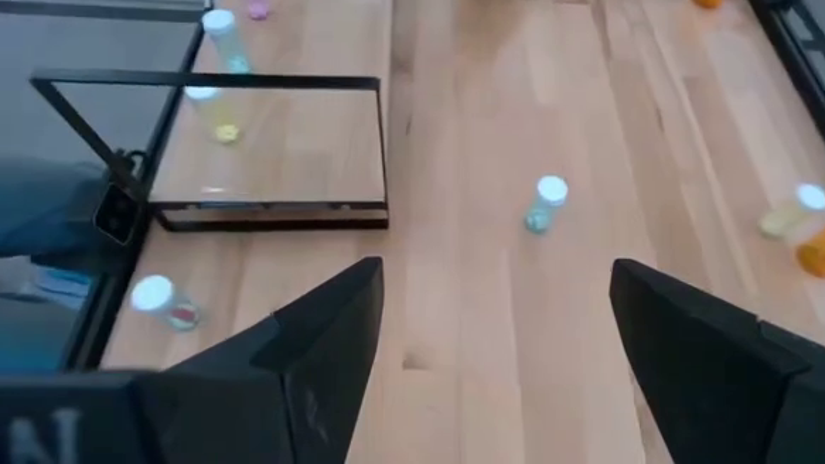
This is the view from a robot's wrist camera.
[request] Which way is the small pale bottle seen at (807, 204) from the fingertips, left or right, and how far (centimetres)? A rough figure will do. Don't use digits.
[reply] Right: thirty-one centimetres
